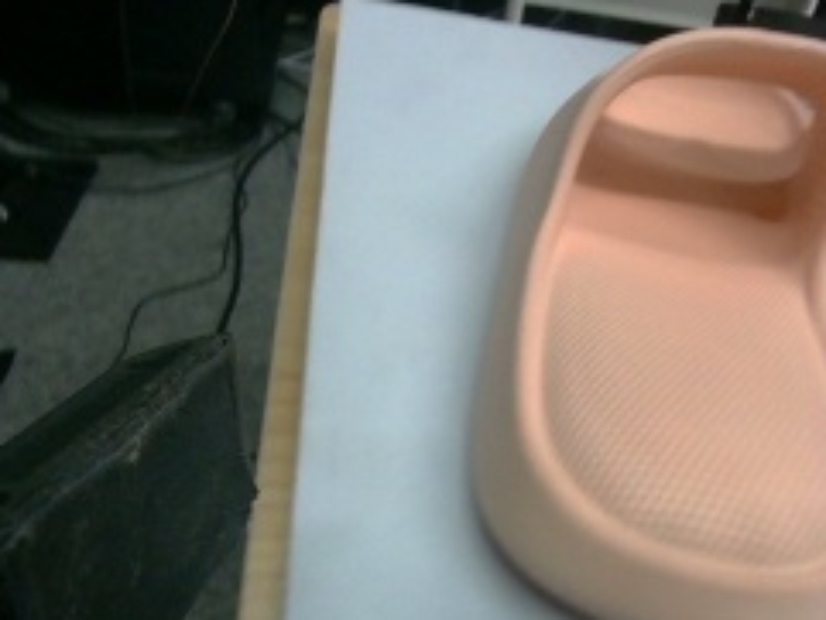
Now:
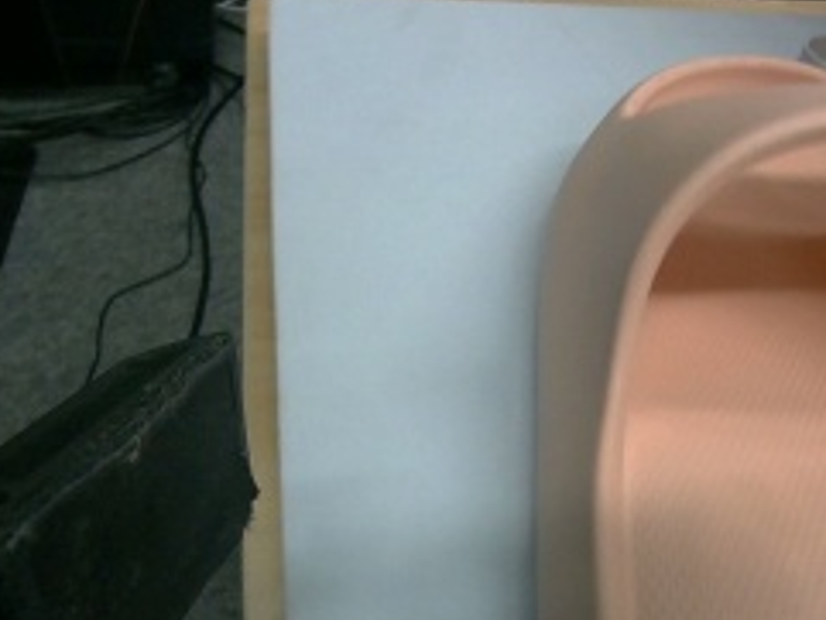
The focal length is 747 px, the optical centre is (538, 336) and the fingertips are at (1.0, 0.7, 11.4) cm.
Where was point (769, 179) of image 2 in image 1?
[698, 134]
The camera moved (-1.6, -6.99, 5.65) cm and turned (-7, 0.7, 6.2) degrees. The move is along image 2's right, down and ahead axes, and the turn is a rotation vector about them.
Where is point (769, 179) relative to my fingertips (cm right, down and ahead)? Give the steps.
Same point in image 1: (698, 134)
Lens distortion: small
Corrected for the turn = (698, 134) rotated by (7, -0.7, -6.2) degrees = (666, 16)
Shift in y = 16 − 179 = -163 px
Pixels from centre = 16 − 336 = -320 px
Depth = (focal length × move down − pixels from centre × move ahead) ÷ shift = (747 × (-6.99) − (-320) × 5.65) ÷ (-163) = (-5221.53 − (-1808)) ÷ (-163) = -3413.53 ÷ (-163) = 20.9 cm
Right of the camera = (x − centre x) × depth ÷ focal length = (769 − 538) × 20.9 ÷ 747 = 6.5 cm
Down from the camera = (y − centre y) × depth ÷ focal length = (179 − 336) × 20.9 ÷ 747 = -4.4 cm
Offset = (right, down, depth) − fingertips = (6.5, -4.4, 20.9) − (1.0, 0.7, 11.4) = (5.5, -5.1, 9.5) cm
Between the fingers? no
